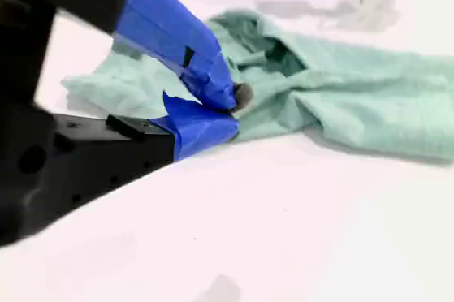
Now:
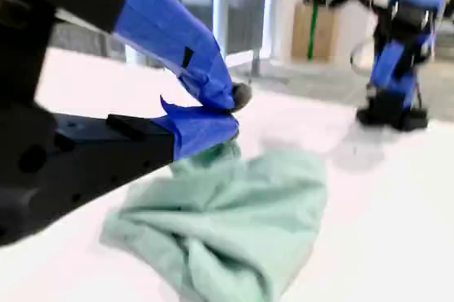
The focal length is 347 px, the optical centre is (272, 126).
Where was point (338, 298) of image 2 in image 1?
[310, 220]
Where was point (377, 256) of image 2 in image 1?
[350, 179]
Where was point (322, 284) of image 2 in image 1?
[296, 209]
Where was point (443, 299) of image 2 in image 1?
[406, 216]
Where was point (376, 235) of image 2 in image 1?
[351, 159]
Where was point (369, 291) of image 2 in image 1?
[339, 213]
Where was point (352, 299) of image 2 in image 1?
[323, 220]
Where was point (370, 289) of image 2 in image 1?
[340, 210]
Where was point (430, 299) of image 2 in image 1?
[394, 216]
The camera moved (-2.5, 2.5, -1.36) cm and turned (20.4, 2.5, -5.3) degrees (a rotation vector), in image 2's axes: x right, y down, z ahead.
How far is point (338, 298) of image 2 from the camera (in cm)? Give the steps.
Match in image 1: (310, 220)
Lens distortion: too large to triangulate
Estimated depth ≈ 15.7 cm
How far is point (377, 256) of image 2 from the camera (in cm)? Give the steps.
Match in image 1: (350, 179)
Lens distortion: too large to triangulate
Estimated depth ≈ 17.8 cm
